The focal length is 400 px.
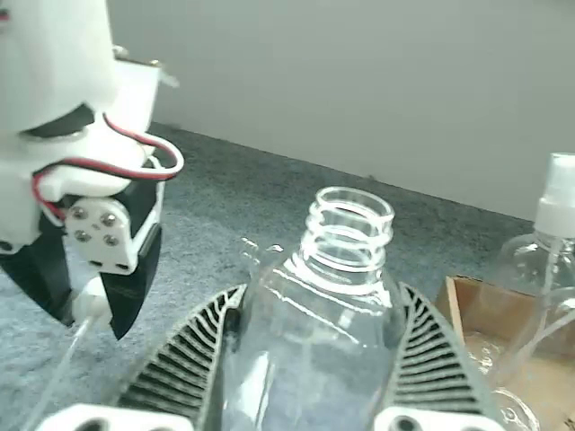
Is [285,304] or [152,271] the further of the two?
[152,271]

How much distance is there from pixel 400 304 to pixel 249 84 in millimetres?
395

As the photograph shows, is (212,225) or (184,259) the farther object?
(212,225)

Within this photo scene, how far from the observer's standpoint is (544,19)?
350 millimetres

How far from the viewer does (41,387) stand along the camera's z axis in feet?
0.695

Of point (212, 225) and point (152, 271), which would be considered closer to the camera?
point (152, 271)

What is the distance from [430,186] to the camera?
455mm

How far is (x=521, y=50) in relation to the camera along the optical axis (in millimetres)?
368

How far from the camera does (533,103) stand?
38.8cm

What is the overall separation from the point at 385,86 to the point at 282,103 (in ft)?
0.373

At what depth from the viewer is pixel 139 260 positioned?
16.8 cm

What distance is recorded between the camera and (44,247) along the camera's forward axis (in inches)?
6.71

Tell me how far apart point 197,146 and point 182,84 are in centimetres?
7.5

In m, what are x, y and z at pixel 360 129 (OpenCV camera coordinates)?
(0.069, -0.095, 0.444)

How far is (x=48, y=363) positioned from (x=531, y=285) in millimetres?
270

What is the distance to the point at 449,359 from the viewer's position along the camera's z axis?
9.1 centimetres

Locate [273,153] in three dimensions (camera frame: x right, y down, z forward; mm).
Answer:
(-29, -74, 483)

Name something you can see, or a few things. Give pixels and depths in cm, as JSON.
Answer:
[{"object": "open bottle", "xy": [334, 287], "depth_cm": 9.9}]
